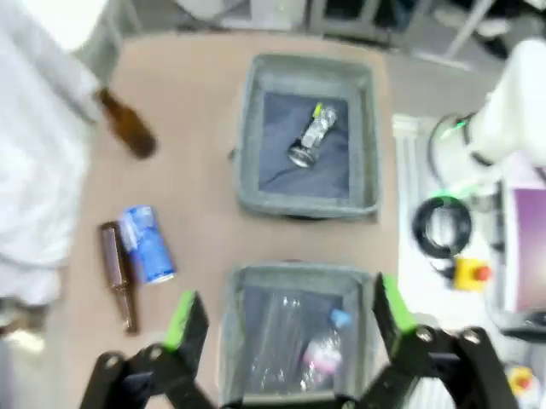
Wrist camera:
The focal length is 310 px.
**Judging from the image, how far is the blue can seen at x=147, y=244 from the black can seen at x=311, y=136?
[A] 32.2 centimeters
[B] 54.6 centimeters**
A

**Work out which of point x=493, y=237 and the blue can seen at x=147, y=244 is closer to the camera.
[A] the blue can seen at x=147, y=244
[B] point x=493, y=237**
A

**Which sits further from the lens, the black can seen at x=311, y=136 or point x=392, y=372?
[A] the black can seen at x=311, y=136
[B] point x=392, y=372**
A

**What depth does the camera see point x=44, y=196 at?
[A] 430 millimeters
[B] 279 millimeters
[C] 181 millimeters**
A

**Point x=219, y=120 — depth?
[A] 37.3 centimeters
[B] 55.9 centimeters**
B

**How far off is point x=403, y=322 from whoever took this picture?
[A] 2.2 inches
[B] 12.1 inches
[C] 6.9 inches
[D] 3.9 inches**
D

